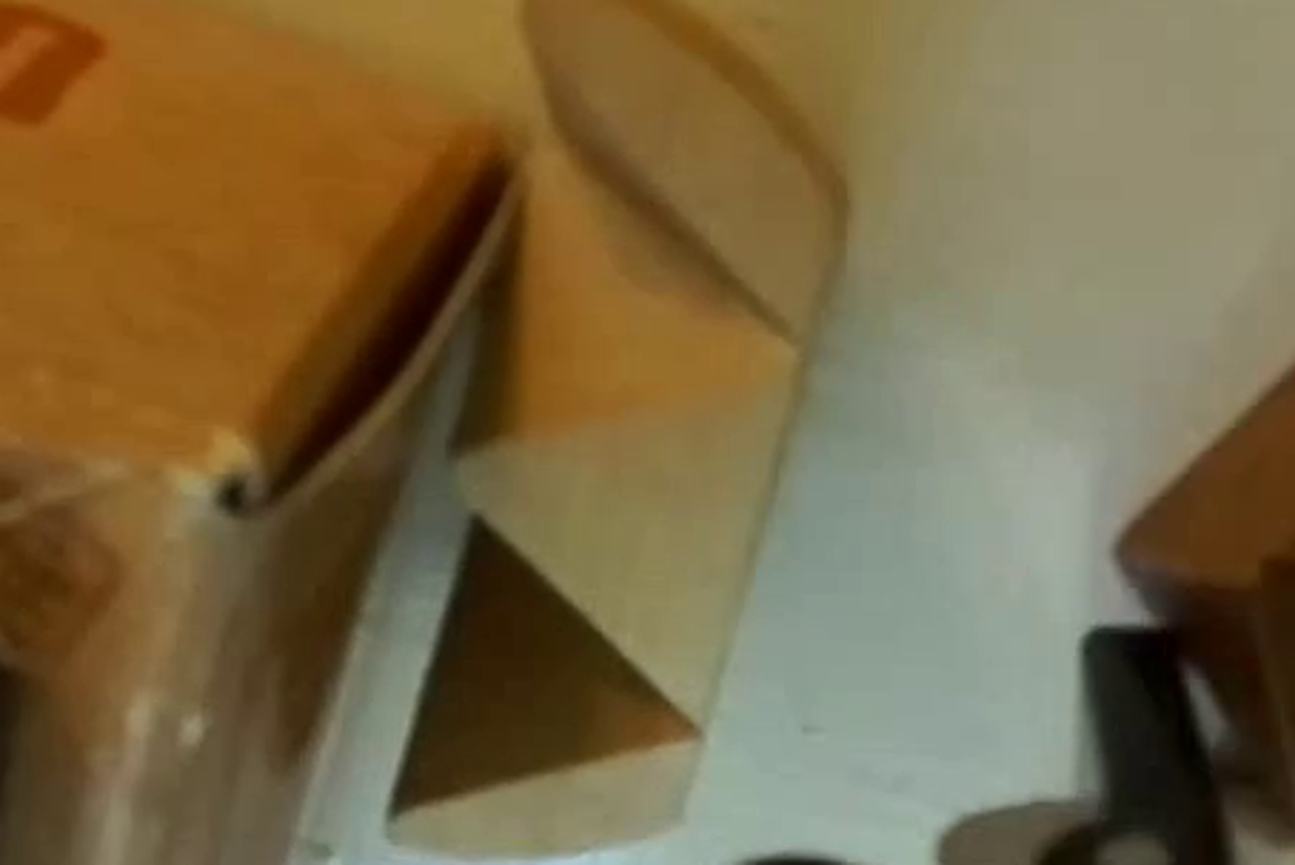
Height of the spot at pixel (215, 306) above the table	0.040 metres
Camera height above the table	0.143 metres
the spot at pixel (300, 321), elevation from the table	0.038 metres
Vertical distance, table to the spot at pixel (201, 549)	0.053 metres
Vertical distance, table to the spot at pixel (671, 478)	0.023 metres
